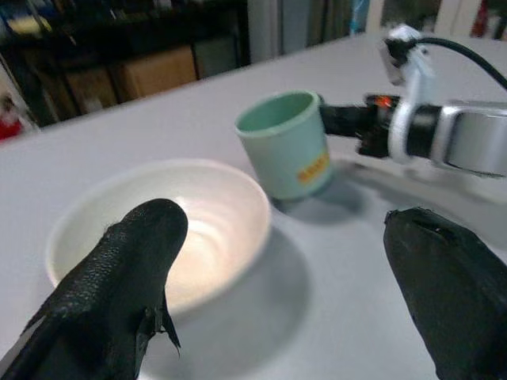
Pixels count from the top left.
1. Width of the green mug please. I need it in inches. Round it. Answer in JSON.
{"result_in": 3}
2. Which is nearer to us in this shot, the white bowl or the grey table? Answer in JSON.
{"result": "grey table"}
3. How far off is the green mug from whoever took this picture in inches? Round it. Answer in JSON.
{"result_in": 11}
4. Give me the direct distance from the white bowl to the grey table. I need it in inches. Round it. Answer in JSON.
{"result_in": 5}
5. Figure out the length of the green mug. I need it in inches. Round it. Answer in JSON.
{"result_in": 4}
